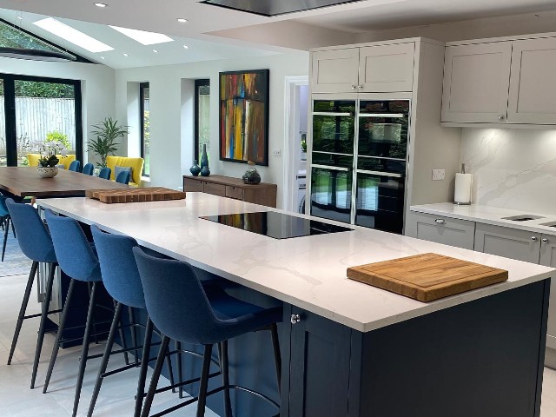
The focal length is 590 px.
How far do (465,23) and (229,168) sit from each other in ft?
13.1

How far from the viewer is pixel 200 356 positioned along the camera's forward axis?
3.00m

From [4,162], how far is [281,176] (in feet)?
18.7

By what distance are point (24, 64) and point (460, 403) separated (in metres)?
9.89

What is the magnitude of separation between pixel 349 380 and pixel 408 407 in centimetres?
30

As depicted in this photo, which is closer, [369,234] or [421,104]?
[369,234]

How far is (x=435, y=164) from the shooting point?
498cm

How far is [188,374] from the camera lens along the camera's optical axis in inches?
135

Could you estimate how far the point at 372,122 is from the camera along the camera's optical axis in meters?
5.09

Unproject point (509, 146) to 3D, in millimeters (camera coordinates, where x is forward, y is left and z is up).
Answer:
(4793, -1876, 503)

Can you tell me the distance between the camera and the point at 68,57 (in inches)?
309

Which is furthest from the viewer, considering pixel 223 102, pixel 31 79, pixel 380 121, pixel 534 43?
pixel 31 79

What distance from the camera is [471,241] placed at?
4.38 meters

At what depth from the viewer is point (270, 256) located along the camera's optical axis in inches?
103

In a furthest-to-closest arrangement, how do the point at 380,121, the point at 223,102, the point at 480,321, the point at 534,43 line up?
the point at 223,102
the point at 380,121
the point at 534,43
the point at 480,321

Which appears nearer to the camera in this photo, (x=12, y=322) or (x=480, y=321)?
(x=480, y=321)

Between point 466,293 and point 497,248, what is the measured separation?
7.27 ft

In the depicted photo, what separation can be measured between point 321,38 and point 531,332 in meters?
4.01

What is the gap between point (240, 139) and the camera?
7883mm

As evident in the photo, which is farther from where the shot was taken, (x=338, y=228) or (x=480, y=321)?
(x=338, y=228)

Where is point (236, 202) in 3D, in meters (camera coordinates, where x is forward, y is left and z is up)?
(4.29, 0.30, 0.04)

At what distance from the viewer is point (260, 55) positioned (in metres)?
7.46

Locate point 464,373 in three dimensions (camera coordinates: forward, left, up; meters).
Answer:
(2.29, -0.72, -0.64)
